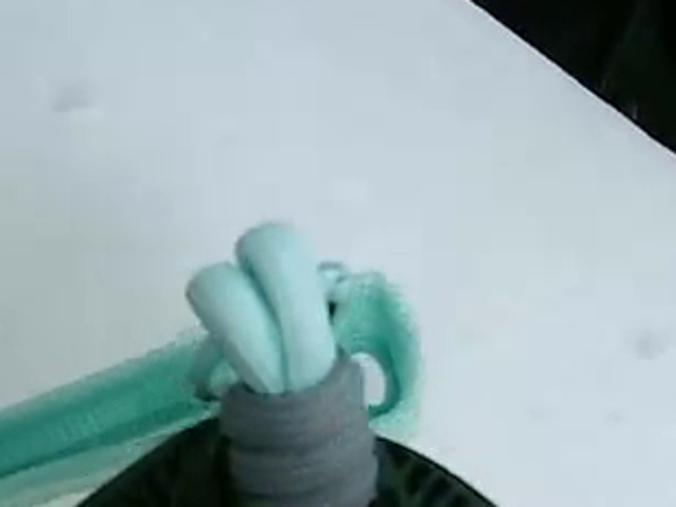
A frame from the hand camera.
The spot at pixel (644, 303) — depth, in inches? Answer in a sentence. The z-distance from the camera to the spot at pixel (644, 303) is 17.4 inches.
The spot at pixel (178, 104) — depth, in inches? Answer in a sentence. The z-distance from the camera to the spot at pixel (178, 104) is 17.9 inches.
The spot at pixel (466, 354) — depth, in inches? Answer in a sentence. The z-distance from the camera to the spot at pixel (466, 354) is 16.3 inches.
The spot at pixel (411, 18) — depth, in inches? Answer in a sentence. The z-distance from the camera to the spot at pixel (411, 18) is 19.9 inches.
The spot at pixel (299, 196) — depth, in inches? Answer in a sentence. The z-distance from the camera to the spot at pixel (299, 196) is 17.3 inches.
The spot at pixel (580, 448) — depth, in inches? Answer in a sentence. The z-distance from the camera to the spot at pixel (580, 448) is 15.7 inches.
